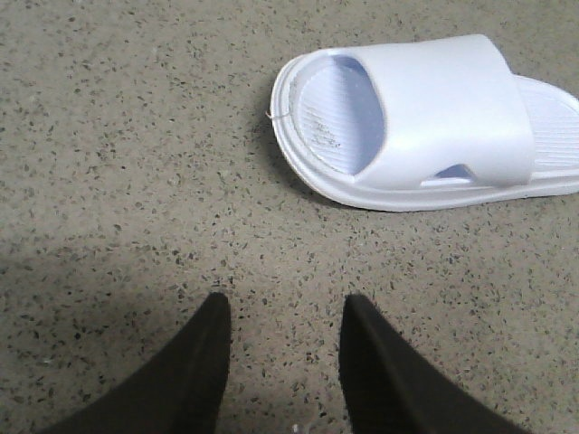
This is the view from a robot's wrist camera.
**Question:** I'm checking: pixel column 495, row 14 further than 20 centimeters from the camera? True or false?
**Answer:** True

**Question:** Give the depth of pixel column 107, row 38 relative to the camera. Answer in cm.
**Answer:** 22.4 centimeters

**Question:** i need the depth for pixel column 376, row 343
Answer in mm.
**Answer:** 93 millimeters

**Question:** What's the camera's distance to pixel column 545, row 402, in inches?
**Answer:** 9.1 inches

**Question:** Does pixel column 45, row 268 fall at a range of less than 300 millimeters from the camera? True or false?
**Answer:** True

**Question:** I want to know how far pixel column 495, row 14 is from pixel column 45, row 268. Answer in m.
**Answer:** 0.377 meters

